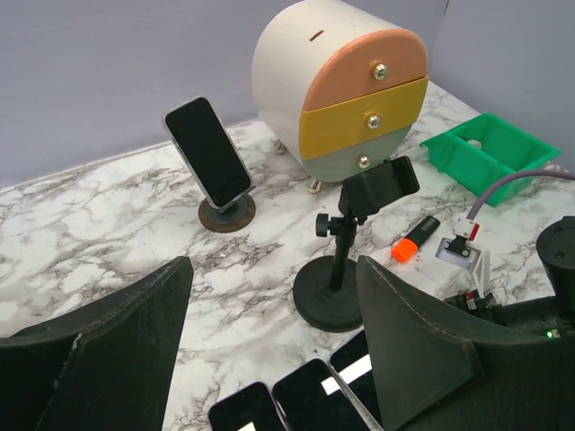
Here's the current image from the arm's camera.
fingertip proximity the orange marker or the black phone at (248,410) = the black phone
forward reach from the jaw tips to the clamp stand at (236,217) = 28.4 centimeters
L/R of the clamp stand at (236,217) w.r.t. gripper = left
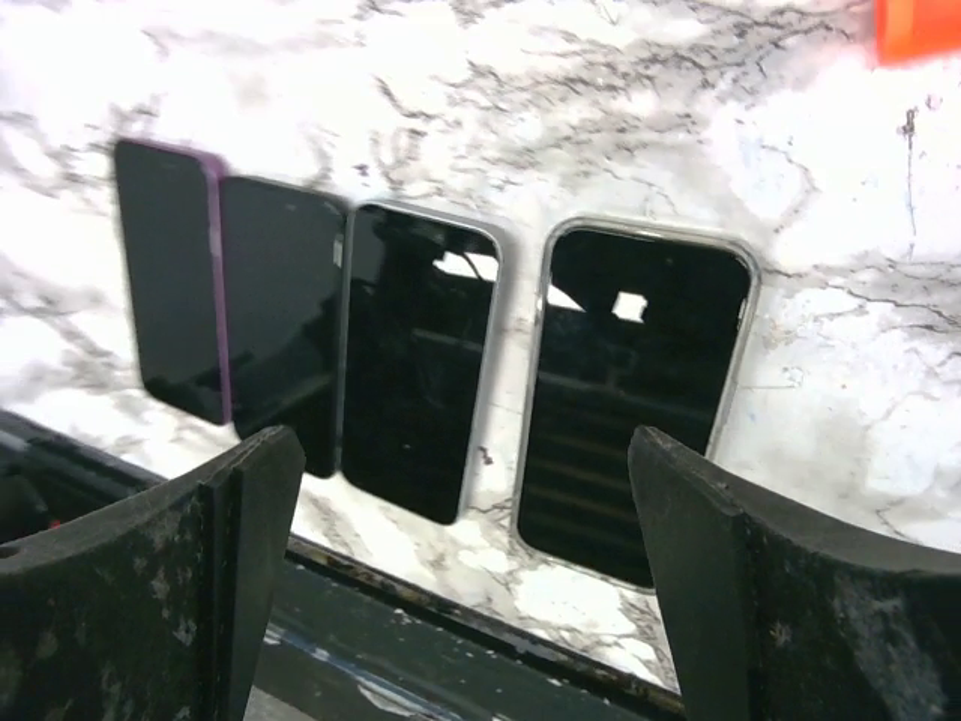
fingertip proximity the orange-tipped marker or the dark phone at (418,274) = the dark phone
